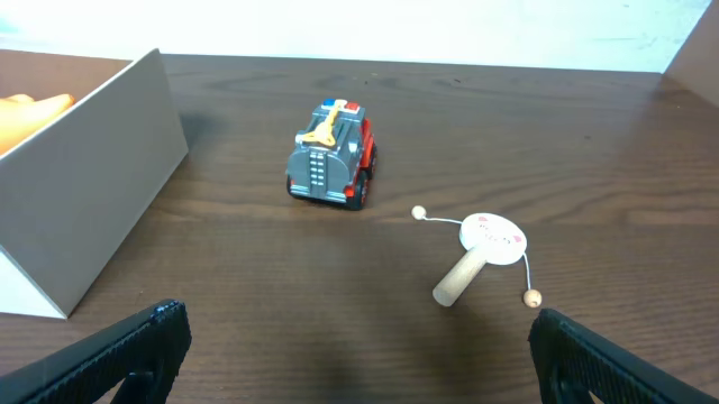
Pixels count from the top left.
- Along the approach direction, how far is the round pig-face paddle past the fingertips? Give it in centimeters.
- The round pig-face paddle: 16.4 centimeters.
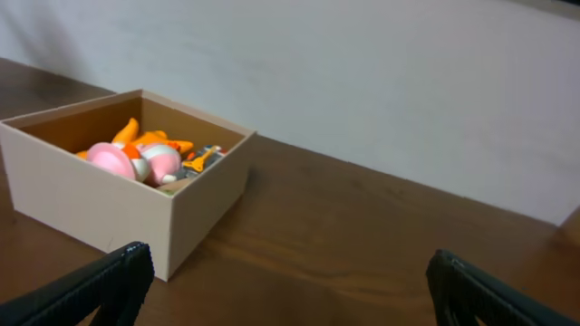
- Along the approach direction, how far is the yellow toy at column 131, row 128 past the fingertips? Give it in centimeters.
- The yellow toy at column 131, row 128: 26.7 centimeters.
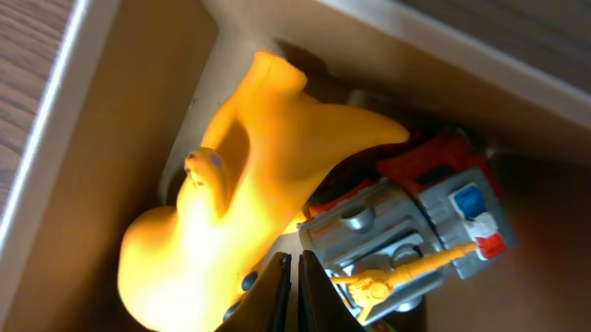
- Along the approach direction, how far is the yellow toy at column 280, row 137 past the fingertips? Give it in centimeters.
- The yellow toy at column 280, row 137: 3.7 centimeters.
